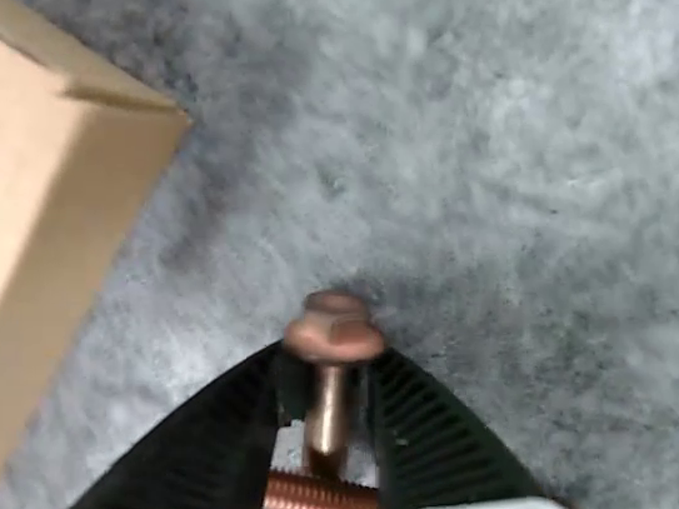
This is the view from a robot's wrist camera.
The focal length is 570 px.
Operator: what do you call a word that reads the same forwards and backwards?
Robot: it's called a palindrome.
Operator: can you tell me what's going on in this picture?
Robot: a black gripper is holding a copper-coloured bolt over a mottled grey surface, with part of a cardboard box at the left.
Operator: From the camera, how far is the copper bolt @ (x=331, y=332)?
Robot: 10.4cm
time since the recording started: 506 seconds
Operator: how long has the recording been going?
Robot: 506 seconds
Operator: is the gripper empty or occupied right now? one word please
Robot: occupied
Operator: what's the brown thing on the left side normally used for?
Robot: it looks like a cardboard box, which is used for storing or shipping things.
